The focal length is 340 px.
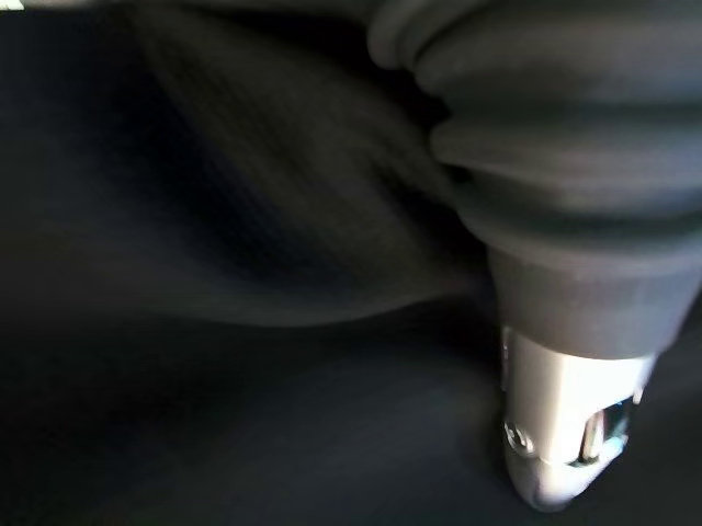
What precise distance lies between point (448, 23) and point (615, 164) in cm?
3.5

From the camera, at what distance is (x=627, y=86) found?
0.114 feet

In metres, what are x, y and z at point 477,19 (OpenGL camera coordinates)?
(0.019, 0.043, -0.056)

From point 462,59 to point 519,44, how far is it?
0.01 metres

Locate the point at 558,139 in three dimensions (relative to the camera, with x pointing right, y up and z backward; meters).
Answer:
(0.023, 0.017, -0.039)

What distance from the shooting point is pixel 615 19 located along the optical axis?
34mm

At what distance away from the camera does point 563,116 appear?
4.3 centimetres

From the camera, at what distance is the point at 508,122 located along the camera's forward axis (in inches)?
1.72

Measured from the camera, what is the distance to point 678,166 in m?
0.05

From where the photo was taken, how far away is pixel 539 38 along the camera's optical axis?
35 mm

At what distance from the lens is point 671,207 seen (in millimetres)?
40

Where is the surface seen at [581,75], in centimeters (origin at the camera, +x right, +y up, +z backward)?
(2.3, 2.1, -3.5)

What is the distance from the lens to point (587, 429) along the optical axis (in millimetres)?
60

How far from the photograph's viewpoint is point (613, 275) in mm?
46

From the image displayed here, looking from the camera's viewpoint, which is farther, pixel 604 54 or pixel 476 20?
pixel 476 20

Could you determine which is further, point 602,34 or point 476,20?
point 476,20

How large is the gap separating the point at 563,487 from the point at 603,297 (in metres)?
0.05

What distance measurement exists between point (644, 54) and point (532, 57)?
15 millimetres

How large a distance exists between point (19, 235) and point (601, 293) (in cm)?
8.6
